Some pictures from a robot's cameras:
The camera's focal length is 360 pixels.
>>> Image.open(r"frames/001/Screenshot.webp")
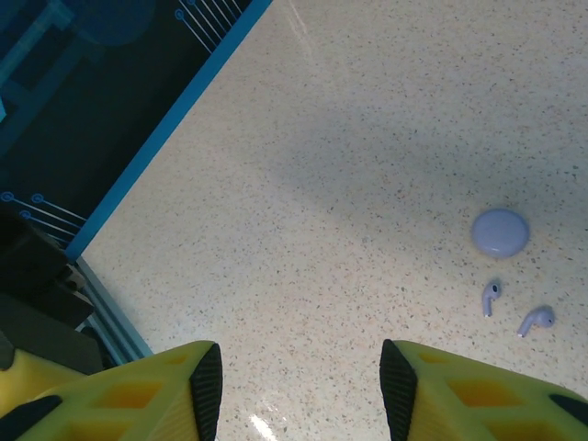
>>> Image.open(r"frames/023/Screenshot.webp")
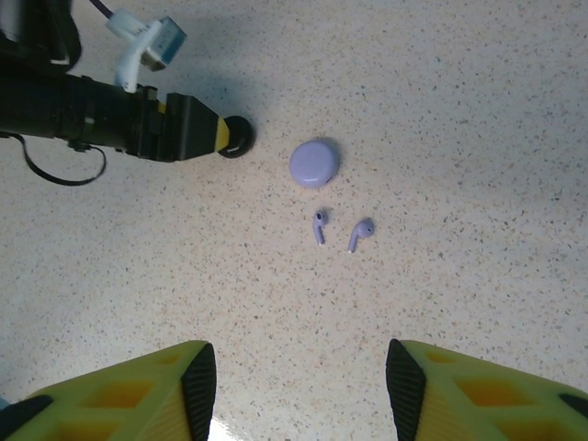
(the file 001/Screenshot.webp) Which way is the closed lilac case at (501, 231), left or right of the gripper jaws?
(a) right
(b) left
a
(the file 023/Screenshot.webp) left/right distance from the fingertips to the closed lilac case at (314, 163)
1.6 cm to the right
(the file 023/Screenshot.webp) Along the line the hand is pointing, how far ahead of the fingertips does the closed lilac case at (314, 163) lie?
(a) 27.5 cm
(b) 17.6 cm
a
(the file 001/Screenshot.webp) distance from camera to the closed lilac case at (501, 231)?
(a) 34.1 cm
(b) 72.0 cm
a
